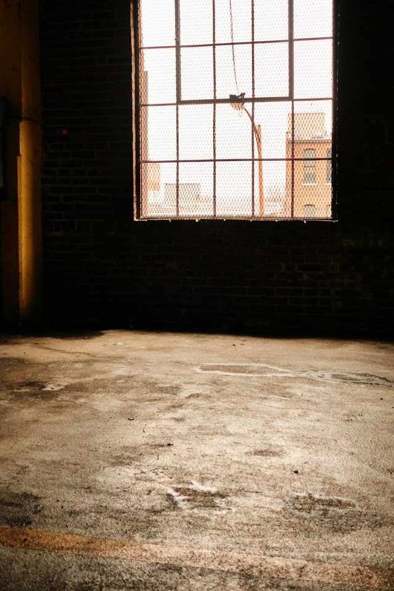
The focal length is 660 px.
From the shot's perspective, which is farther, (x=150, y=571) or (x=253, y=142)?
(x=253, y=142)

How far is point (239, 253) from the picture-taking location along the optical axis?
598 centimetres

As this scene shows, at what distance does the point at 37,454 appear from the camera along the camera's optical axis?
2.93m

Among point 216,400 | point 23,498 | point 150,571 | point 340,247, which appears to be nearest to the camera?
point 150,571

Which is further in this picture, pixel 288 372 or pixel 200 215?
pixel 200 215

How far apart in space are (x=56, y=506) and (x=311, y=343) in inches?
131

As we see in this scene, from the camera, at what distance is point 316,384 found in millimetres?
4090

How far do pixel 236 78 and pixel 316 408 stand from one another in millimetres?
3475

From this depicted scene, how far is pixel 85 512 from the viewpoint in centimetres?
235

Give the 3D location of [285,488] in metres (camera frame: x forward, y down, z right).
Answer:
(2.53, 0.74, 0.34)

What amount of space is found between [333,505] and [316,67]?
4394 millimetres

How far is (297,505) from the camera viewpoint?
237 centimetres

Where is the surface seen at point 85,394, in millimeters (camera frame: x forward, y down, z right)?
(3918, 582, -654)

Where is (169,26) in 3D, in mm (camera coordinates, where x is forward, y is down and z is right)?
(6113, -2459, -244)

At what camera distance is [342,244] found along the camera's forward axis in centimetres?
573

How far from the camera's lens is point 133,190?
6214 millimetres

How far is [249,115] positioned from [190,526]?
439 cm

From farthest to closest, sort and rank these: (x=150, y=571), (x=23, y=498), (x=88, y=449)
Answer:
(x=88, y=449), (x=23, y=498), (x=150, y=571)

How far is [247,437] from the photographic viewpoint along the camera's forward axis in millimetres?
3112

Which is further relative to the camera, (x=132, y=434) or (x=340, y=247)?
(x=340, y=247)

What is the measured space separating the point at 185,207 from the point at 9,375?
2.41 m

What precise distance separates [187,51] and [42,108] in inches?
59.1

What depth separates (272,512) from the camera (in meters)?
2.32
